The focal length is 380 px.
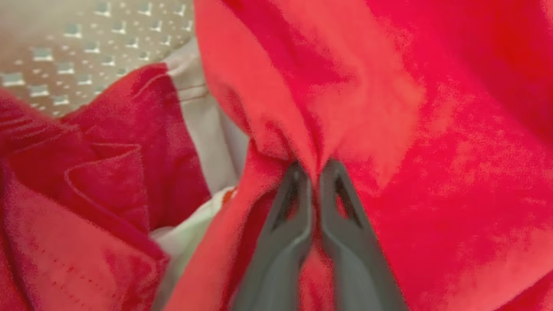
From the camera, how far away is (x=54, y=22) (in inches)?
5.19

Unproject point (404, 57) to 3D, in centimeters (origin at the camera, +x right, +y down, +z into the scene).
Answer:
(4.5, -3.4, 12.7)

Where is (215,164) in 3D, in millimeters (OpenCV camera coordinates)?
(-30, 4, 189)

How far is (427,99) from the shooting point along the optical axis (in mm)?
126

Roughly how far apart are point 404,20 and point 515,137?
5.6 centimetres

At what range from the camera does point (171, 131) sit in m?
0.188

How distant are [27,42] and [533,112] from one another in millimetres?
173

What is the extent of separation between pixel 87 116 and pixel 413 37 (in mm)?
143

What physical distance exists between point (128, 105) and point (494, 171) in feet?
0.507

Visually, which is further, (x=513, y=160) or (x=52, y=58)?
(x=52, y=58)

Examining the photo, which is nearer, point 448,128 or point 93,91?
point 448,128

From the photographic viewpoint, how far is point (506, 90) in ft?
0.397

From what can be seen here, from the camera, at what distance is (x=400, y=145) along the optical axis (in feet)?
0.392

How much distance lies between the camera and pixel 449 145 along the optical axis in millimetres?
120

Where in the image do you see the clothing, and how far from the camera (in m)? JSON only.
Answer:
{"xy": [430, 79], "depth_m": 0.127}

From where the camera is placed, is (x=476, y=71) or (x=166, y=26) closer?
(x=476, y=71)

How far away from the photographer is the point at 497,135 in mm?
120

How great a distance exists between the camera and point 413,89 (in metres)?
0.125
